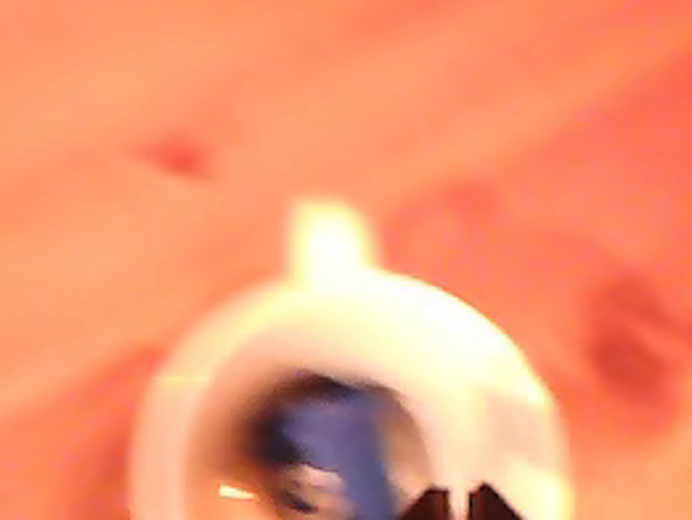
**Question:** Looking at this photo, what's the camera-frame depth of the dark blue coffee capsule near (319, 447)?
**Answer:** 283 millimetres.

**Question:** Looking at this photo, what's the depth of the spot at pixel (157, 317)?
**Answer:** 332 millimetres.

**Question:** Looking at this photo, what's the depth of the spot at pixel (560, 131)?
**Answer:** 361 millimetres.

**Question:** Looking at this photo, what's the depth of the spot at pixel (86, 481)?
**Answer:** 315 millimetres.

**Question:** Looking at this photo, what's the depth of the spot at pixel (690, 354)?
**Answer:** 339 millimetres.

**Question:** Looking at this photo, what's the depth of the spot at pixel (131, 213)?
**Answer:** 341 millimetres.

